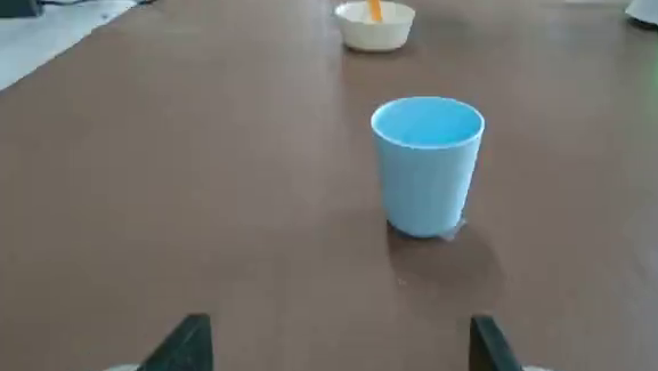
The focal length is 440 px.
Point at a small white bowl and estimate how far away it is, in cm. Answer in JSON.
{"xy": [363, 34], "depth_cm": 62.8}
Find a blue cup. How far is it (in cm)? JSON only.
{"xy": [427, 136], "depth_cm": 32.6}
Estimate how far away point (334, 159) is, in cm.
41.0
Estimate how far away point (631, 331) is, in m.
0.262
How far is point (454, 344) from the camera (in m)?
0.253
